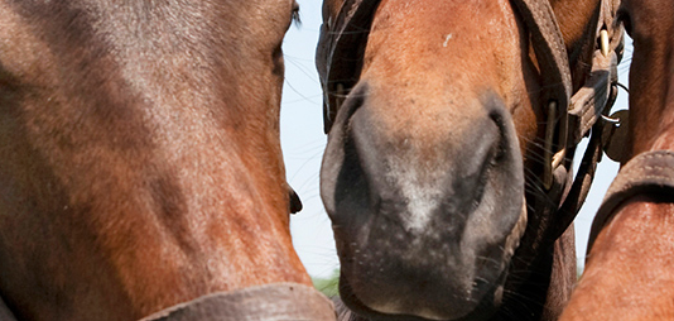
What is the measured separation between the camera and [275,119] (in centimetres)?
227

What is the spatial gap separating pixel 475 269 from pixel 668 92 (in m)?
0.60

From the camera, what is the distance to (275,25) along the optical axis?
2250 mm

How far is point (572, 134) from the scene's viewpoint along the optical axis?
9.33 ft

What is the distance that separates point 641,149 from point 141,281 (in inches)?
47.7

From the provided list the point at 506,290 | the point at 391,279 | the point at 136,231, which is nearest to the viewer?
the point at 136,231

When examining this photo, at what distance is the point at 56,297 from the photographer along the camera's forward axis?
1.98 m

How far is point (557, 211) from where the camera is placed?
3000mm

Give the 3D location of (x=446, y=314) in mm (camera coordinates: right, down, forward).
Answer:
(233, 327, 2286)

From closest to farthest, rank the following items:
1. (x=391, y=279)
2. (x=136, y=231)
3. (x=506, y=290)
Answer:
1. (x=136, y=231)
2. (x=391, y=279)
3. (x=506, y=290)

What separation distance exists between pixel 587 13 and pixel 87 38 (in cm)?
156

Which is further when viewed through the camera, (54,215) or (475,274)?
(475,274)

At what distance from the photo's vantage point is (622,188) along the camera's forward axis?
2171mm

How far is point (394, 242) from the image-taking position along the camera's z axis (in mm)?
2198

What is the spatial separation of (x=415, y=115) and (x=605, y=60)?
3.31 feet

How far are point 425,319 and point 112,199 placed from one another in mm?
764

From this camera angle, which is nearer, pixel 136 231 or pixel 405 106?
pixel 136 231

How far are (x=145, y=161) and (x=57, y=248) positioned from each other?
24 centimetres

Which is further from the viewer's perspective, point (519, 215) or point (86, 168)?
point (519, 215)

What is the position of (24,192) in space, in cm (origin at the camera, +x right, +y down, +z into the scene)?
(-57, 6, 199)

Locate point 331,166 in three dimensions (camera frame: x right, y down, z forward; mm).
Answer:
(-12, 13, 2380)

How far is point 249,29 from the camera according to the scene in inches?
85.7

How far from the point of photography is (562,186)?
284 cm
